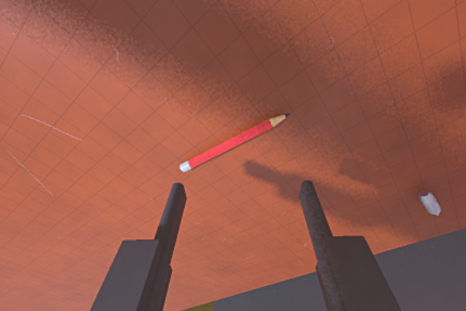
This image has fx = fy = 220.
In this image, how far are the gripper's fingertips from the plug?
Approximately 21.2 centimeters.
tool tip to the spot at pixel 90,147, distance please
Distance is 15.4 centimeters.
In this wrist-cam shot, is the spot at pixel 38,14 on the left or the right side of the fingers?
Left, no doubt.
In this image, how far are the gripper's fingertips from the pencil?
Around 5.0 centimeters to the pencil.
